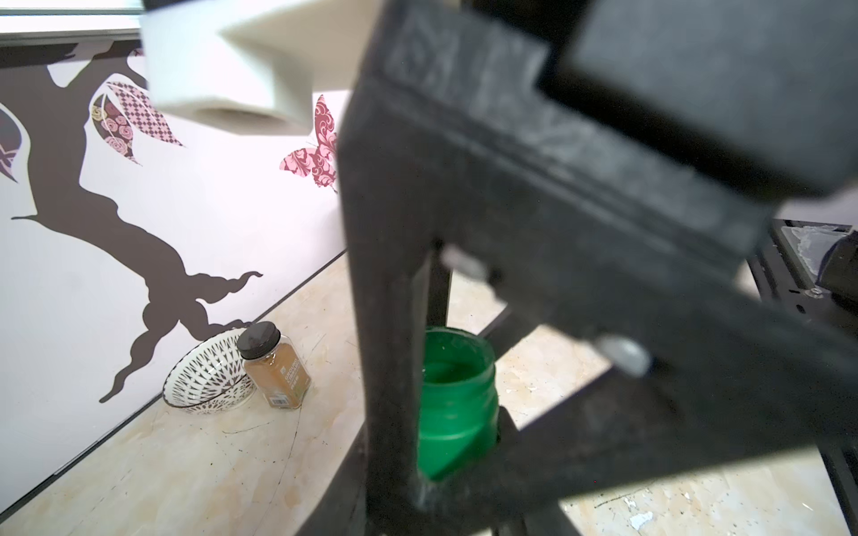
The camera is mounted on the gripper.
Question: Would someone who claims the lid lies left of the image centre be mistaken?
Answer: no

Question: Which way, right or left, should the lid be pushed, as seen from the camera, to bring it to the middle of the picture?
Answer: right

